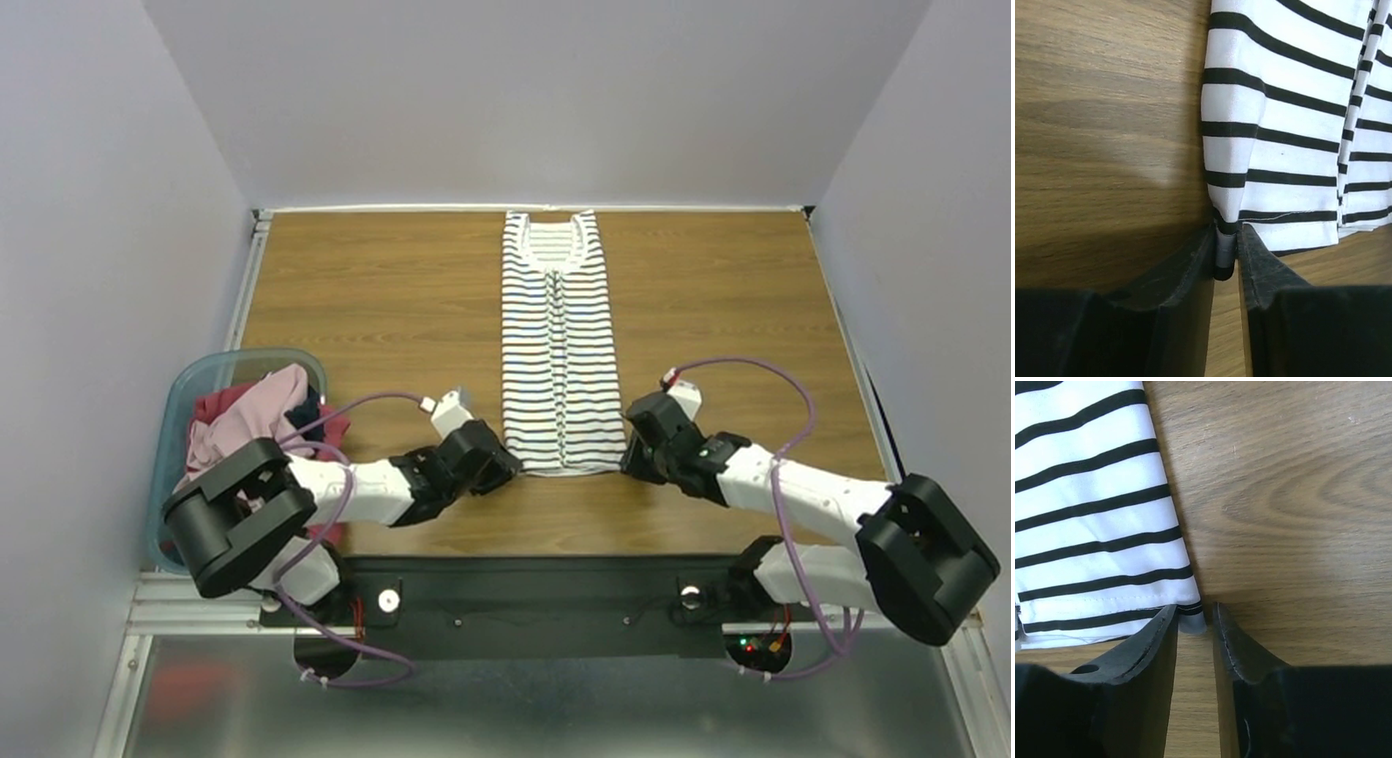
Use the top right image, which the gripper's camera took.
Question: When you look at this picture and think about how far things are from the camera, which would you say is nearer, the spot at pixel (x=1275, y=32) or the spot at pixel (x=1024, y=176)?
Answer: The nearer to the camera, of the spot at pixel (x=1275, y=32) and the spot at pixel (x=1024, y=176), is the spot at pixel (x=1024, y=176).

Question: Given 200 millimeters, is the cloth at (x=1287, y=109) nearer the camera than that?
Answer: yes

Question: Compare the depth of the spot at pixel (x=1278, y=350) and the spot at pixel (x=1266, y=84); which is closer to the camera?
Answer: For the spot at pixel (x=1278, y=350) versus the spot at pixel (x=1266, y=84), closer to the camera is the spot at pixel (x=1278, y=350).

Question: What distance separates the spot at pixel (x=1024, y=176) from the cloth at (x=1287, y=109), in mm?
Answer: The Euclidean distance from the spot at pixel (x=1024, y=176) to the cloth at (x=1287, y=109) measures 105 millimeters.

Question: Distance from camera to the spot at pixel (x=1283, y=78): does it exceed 300 millimeters?
Answer: no

Question: What depth does the camera see the spot at pixel (x=1273, y=195) at, in mm?
Answer: The spot at pixel (x=1273, y=195) has a depth from the camera of 157 millimeters.

